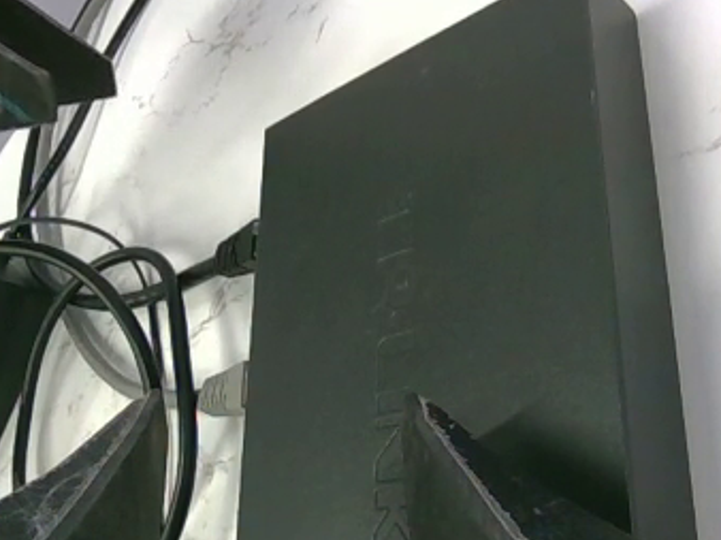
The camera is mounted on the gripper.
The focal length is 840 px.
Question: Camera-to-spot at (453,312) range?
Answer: 6.7 inches.

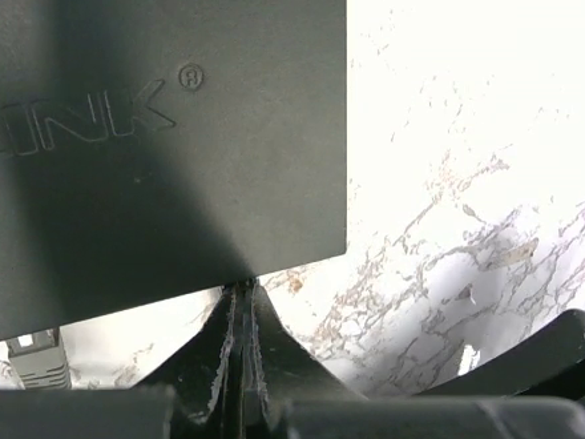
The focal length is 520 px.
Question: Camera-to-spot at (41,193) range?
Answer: 4.1 inches.

